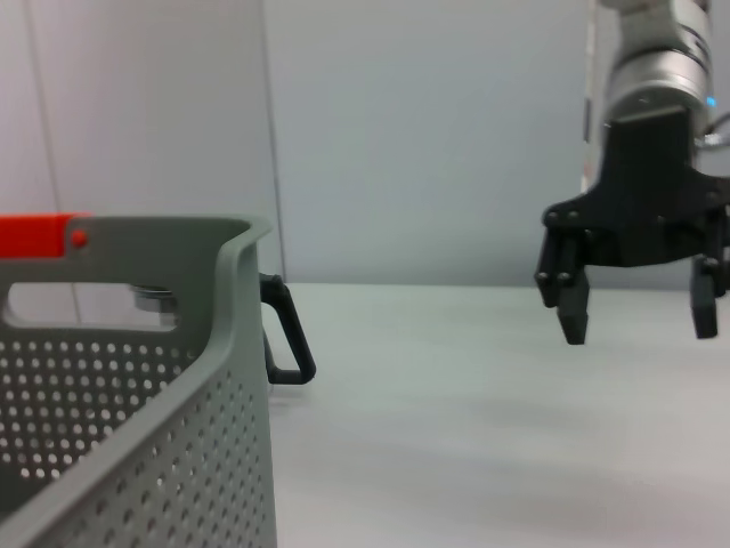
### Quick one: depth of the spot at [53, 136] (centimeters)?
54.3 cm

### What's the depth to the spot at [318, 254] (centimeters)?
93.5 cm

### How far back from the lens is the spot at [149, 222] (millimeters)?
363 mm

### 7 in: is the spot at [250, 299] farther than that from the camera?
Yes

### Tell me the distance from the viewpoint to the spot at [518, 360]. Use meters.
0.632 m

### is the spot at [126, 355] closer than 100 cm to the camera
Yes

